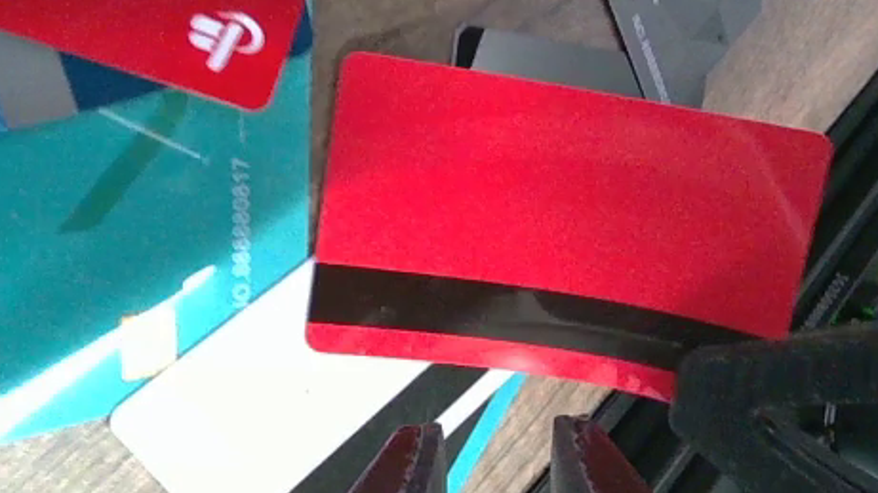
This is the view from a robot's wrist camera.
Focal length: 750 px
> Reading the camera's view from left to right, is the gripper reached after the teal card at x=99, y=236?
yes
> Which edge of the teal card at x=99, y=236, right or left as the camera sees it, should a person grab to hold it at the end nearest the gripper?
right
